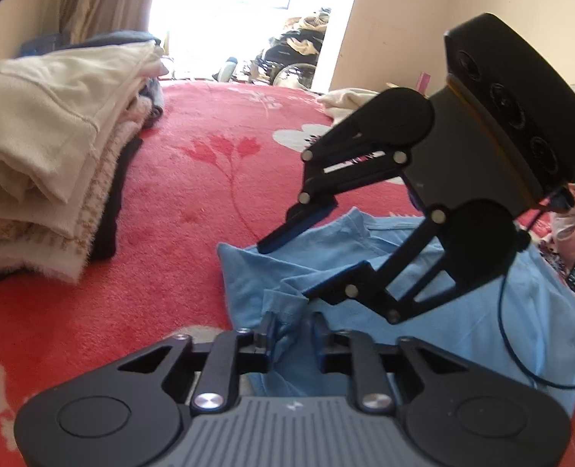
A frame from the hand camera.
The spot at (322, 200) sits 0.173 m from the camera.
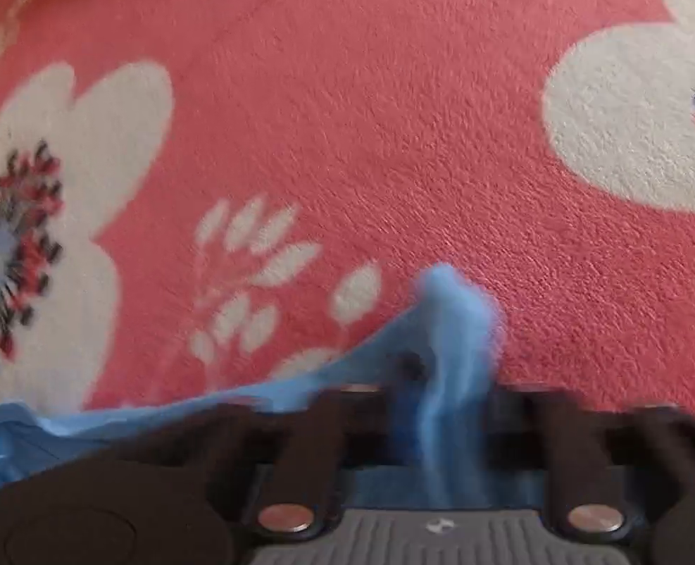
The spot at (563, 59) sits 0.177 m from the camera.
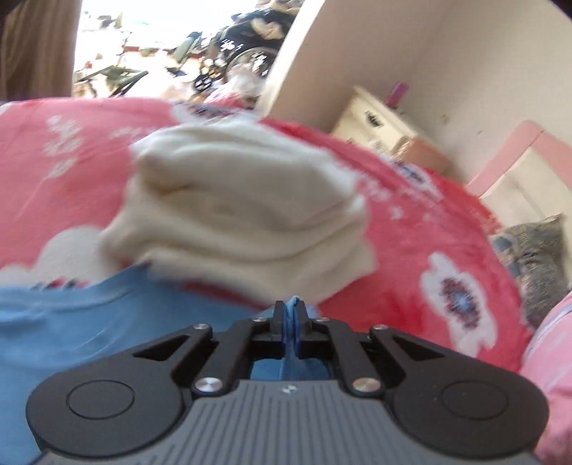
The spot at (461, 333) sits 0.377 m from the camera.
